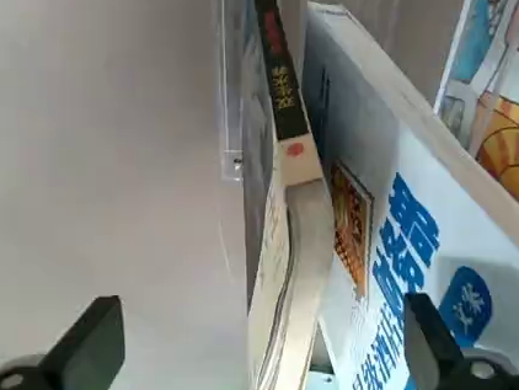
(1) Q: lateral offset of the long three-layer storage rack at x=234, y=19 from the end effector's fingertips.
A. left 3.4 cm
B. right 3.4 cm
Solution: A
(2) Robot self-check: advance 12 cm in gripper direction; still short of the long three-layer storage rack at x=234, y=19?
A. Yes
B. No
Solution: A
(3) Does pointing the jaws straight at the long three-layer storage rack at x=234, y=19 require an upward or a downward shift in the gripper camera image?
A. up
B. down
Solution: A
